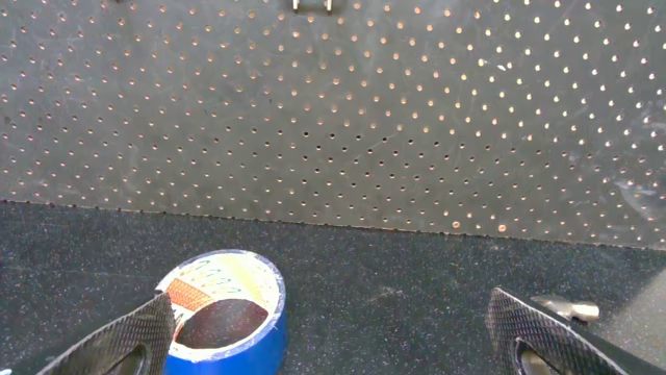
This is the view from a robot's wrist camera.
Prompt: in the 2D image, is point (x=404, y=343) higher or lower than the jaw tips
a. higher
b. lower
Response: b

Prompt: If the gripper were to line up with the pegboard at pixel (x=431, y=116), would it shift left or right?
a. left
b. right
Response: b

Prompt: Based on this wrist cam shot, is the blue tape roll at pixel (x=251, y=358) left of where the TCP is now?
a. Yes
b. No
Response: a

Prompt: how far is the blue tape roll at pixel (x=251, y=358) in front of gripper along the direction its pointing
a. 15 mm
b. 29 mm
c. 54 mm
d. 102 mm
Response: c

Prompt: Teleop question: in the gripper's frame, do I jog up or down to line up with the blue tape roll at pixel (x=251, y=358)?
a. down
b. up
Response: a

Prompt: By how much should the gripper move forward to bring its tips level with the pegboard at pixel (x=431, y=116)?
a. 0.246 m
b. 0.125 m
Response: a

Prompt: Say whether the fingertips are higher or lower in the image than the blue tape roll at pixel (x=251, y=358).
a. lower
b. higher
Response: b

